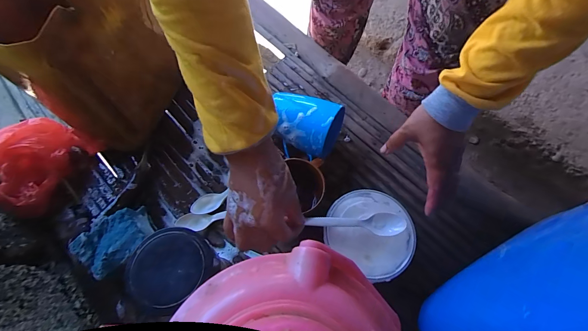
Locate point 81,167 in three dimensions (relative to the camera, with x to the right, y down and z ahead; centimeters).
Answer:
(-35.0, 0.2, 49.0)

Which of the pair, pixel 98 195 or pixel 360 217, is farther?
pixel 98 195

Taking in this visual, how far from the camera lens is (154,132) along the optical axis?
49.9cm

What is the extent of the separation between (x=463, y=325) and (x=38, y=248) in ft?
1.791

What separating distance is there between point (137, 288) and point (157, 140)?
313 mm

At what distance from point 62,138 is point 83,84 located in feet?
0.522

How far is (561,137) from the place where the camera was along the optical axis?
0.778 metres

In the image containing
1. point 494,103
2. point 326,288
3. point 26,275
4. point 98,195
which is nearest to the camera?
point 326,288

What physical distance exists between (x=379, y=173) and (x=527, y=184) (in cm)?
59.8

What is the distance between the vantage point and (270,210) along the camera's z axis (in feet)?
0.996

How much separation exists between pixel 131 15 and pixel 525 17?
442 mm

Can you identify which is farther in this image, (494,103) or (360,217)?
(360,217)

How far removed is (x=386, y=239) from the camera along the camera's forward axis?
39.2cm

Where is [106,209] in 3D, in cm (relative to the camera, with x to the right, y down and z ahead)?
(-27.0, 6.3, 43.0)

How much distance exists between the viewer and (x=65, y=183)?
1.545 ft

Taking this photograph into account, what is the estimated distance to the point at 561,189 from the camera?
76.6 cm

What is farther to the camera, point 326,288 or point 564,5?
point 564,5

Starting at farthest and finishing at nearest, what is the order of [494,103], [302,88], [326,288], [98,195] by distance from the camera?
[302,88]
[98,195]
[494,103]
[326,288]

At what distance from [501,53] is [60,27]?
0.450m

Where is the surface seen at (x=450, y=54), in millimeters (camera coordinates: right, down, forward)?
(275, -194, 524)

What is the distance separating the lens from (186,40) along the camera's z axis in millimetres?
258

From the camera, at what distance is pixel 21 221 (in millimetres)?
426

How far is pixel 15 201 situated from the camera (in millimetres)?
431
